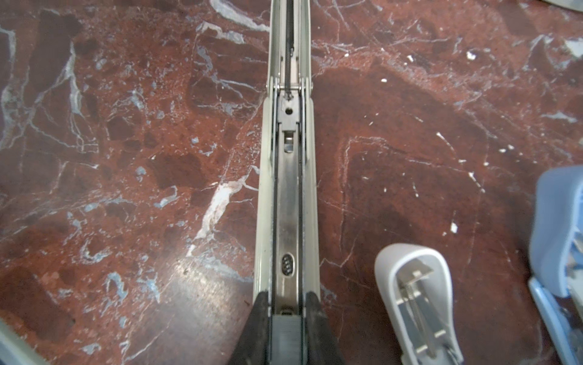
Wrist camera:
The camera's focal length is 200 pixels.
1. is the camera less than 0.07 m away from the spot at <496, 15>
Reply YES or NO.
NO
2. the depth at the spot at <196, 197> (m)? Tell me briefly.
Relative to the camera, the spot at <196, 197> sits at a depth of 0.127 m.
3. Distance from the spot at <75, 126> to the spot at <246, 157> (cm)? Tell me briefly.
The spot at <75, 126> lies at a distance from the spot at <246, 157> of about 11.7 cm.
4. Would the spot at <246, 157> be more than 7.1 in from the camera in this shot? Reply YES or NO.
NO
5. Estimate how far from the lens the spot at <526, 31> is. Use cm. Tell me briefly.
Seen from the camera, the spot at <526, 31> lies at a depth of 14.7 cm.
